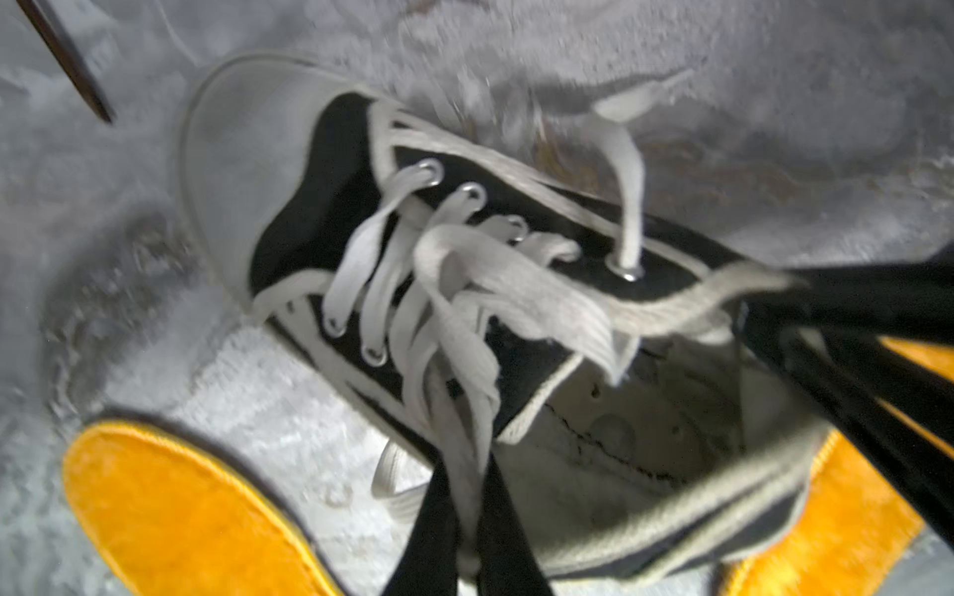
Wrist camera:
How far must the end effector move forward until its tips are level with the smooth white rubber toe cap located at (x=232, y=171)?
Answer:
About 3.2 in.
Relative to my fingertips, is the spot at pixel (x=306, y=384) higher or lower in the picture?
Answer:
Higher.
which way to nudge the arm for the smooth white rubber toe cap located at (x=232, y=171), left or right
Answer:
Left.
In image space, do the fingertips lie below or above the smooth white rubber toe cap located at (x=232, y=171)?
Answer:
Below.
